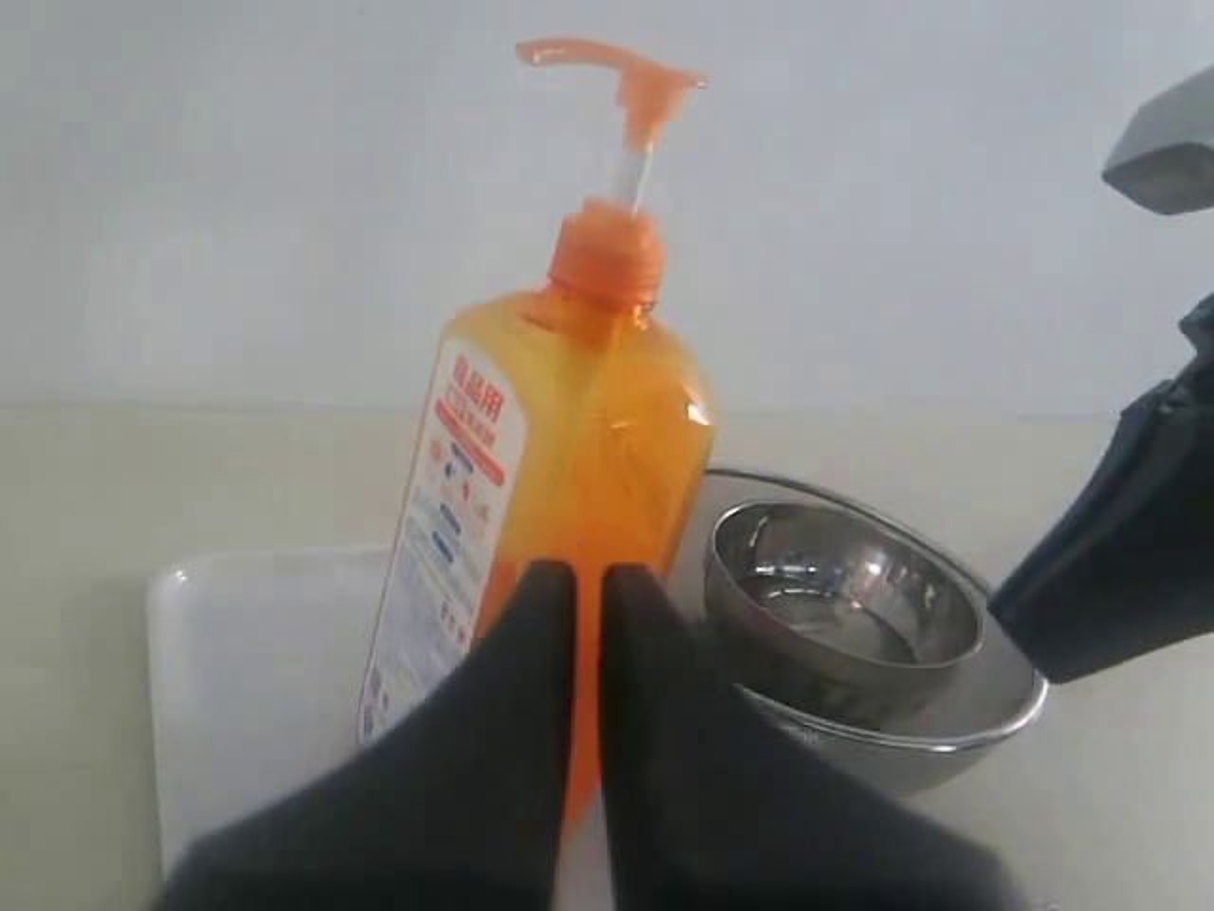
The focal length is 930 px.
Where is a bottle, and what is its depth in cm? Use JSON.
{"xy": [571, 420], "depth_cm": 27.6}
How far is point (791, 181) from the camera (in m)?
0.71
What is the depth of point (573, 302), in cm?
28.9
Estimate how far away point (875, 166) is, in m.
0.73
